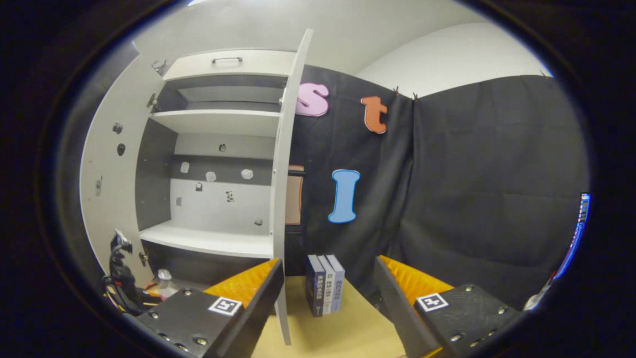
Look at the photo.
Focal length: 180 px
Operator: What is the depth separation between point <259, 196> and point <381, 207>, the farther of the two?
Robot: 20.7 centimetres
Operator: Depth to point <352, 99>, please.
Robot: 89.2 centimetres
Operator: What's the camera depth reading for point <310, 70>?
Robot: 84.0 centimetres
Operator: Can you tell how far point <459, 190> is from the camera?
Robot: 63.6 centimetres
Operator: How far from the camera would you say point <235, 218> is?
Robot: 64.5 centimetres
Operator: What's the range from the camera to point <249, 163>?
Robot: 66.7 centimetres
